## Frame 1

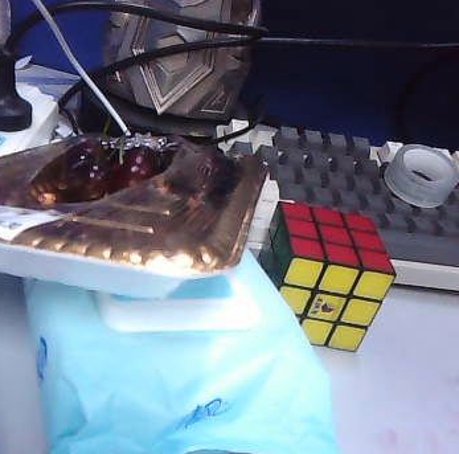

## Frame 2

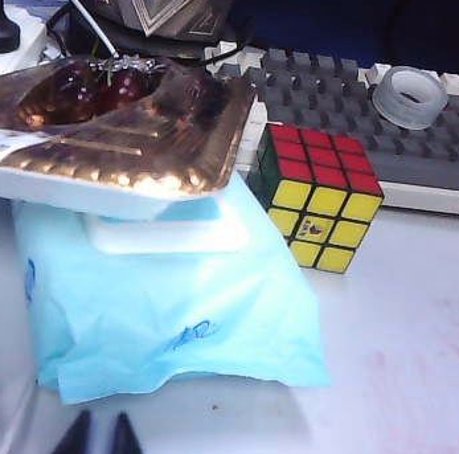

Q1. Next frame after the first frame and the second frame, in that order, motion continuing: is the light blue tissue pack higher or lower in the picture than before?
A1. higher

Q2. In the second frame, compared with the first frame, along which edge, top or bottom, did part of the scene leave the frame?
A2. top

